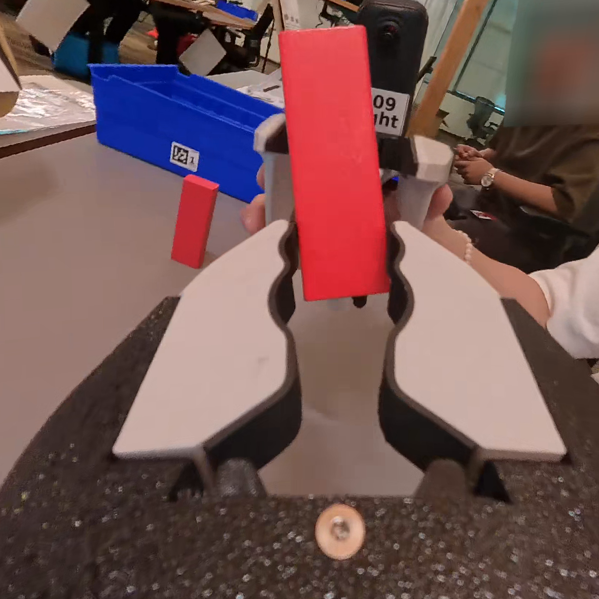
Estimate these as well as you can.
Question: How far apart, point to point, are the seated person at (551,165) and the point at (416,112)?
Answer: 3109mm

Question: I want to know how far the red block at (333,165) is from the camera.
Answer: 129mm

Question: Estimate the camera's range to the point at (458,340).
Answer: 79mm

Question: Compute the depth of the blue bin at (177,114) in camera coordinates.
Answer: 522mm

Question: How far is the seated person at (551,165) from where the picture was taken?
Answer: 1098mm

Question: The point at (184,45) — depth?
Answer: 3953mm

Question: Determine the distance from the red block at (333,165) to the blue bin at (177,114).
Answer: 473mm

